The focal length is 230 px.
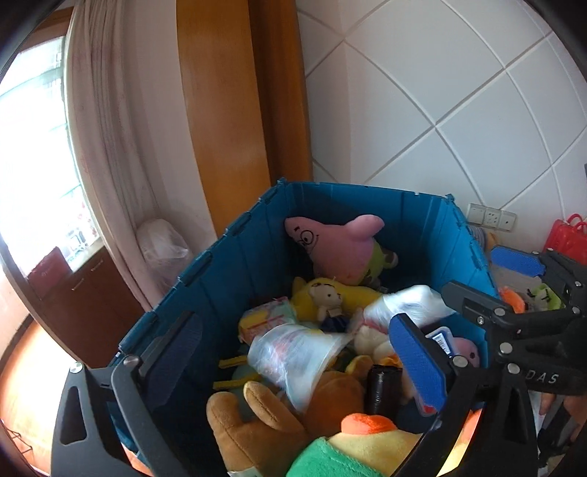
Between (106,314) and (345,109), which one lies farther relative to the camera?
(106,314)

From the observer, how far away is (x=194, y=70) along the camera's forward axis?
52.9 cm

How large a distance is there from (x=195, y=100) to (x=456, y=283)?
844 millimetres

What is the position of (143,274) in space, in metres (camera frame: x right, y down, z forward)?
(-0.822, 0.144, 1.038)

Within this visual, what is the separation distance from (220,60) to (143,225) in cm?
95.5

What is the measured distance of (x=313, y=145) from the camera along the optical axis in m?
0.740

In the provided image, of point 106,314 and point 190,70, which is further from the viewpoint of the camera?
point 106,314

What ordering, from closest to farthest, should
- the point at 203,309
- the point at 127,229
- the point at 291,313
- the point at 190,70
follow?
the point at 203,309, the point at 291,313, the point at 190,70, the point at 127,229

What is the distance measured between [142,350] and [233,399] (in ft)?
0.371

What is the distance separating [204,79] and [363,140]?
0.577 meters

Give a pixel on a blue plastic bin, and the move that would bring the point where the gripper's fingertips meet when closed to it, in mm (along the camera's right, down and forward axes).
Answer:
(235, 272), offset (-91, 3, 218)

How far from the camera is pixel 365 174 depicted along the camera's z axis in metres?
0.741

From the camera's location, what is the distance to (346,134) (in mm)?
678

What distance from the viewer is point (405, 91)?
0.519 metres

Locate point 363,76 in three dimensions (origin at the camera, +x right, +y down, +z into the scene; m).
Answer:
(0.224, -0.546, 0.539)

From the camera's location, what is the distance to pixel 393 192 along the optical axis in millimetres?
446

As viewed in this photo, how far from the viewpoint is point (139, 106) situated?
836 millimetres

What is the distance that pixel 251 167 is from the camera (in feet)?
2.297
